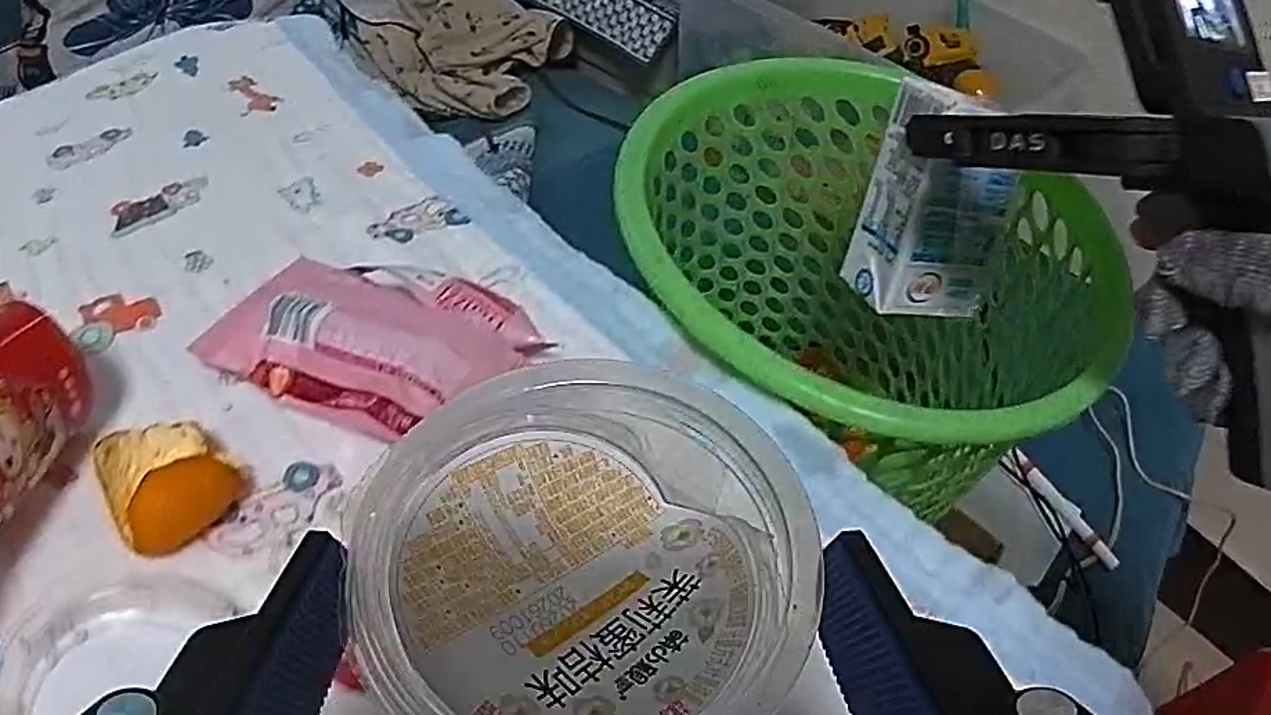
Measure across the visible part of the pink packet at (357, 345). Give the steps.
Actual size ≈ 5.4 cm
Opposite edges: (330, 419), (380, 285)
Size in the image = √((380 - 330)² + (419 - 285)²) = 143 px
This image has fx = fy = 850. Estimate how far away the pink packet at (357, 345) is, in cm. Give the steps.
Distance = focal length × actual size / size in the image = 850 × 5.4 / 143 = 32.1 cm
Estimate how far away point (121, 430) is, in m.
0.27
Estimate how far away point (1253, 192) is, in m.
0.20
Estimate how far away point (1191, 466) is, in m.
0.75
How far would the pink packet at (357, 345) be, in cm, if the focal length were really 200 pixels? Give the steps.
Distance = focal length × actual size / size in the image = 200 × 5.4 / 143 = 7.6 cm
